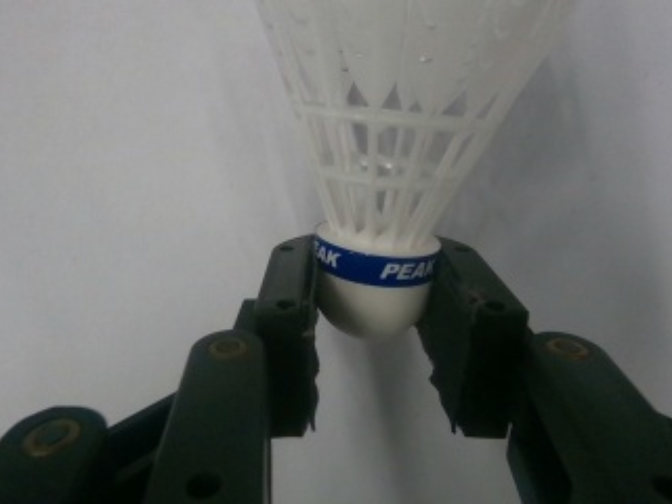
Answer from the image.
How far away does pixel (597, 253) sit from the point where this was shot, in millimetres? About 125 millimetres.
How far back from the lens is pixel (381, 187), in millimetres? Maybe 66 millimetres.
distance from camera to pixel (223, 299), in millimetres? Approximately 129 millimetres.
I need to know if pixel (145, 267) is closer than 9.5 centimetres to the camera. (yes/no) no
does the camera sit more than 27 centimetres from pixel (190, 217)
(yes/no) no
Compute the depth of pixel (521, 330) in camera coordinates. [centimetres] Close to 7.0 centimetres.
